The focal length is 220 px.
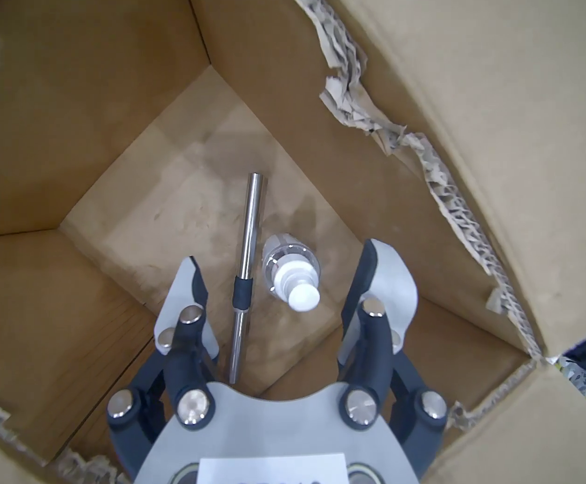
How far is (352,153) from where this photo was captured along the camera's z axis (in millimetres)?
126

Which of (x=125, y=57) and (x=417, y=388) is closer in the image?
(x=417, y=388)

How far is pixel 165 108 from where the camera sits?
0.644 feet

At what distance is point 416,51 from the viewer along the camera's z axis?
0.078m

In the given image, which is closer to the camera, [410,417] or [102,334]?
[410,417]

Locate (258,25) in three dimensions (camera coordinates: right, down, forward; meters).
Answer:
(-0.016, -0.103, 0.101)

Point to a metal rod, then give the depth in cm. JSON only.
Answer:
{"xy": [249, 240], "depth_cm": 22.4}

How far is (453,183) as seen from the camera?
92 mm

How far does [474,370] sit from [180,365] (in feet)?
0.573

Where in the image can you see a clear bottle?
(290, 258)

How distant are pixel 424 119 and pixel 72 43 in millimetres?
169

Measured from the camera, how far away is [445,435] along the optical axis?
127 millimetres

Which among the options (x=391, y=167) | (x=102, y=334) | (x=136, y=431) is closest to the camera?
(x=136, y=431)

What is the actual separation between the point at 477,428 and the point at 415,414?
10.4cm

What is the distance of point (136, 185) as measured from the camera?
0.207 m

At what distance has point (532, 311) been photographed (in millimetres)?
109

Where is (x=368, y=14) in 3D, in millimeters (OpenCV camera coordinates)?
(27, -81, 74)

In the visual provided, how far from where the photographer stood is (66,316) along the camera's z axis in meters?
0.158

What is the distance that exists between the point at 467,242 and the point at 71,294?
275 mm
